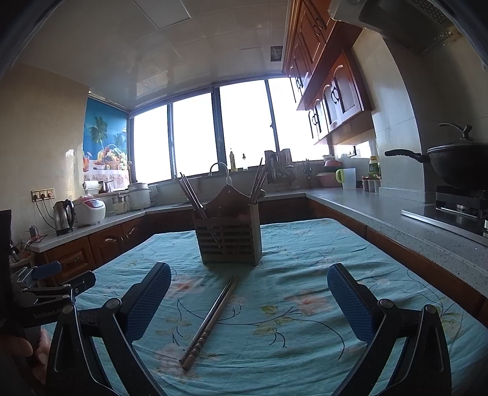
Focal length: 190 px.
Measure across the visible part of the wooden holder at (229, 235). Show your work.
Physical size ≈ 18.6 cm
Opposite edges: (224, 187), (229, 261)
Size in pixels = √((229 − 224)² + (261 − 187)²) = 74 px
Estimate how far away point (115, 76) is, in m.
1.262
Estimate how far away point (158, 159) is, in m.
2.259
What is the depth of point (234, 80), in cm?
200.3
